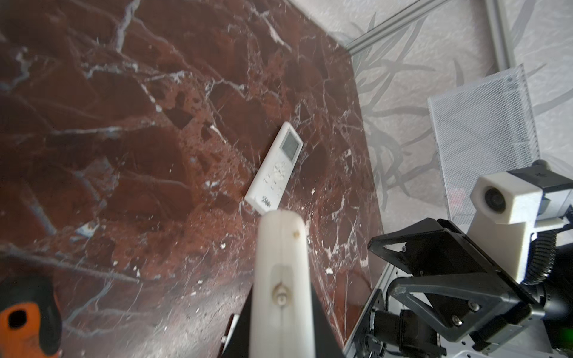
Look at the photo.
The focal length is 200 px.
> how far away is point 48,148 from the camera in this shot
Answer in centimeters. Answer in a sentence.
It's about 15 centimetres away.
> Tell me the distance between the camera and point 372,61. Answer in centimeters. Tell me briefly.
Estimated at 72 centimetres.
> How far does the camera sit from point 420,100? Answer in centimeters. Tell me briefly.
66 centimetres or so.
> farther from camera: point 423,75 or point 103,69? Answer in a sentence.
The more distant is point 423,75.
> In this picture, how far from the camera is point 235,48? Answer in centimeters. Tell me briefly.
About 30 centimetres.
